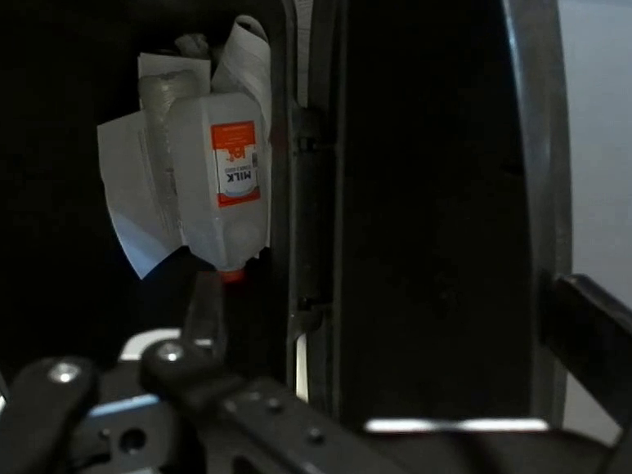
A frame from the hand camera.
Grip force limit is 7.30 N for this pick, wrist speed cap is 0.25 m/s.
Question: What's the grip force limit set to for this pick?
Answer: 7.30 N

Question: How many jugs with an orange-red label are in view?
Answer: There is one jug with an orange-red label.

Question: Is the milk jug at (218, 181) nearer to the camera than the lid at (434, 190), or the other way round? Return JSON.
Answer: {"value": "lid"}

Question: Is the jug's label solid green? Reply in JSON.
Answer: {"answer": "no"}

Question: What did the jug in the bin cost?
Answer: The photo can't show what the jug cost.

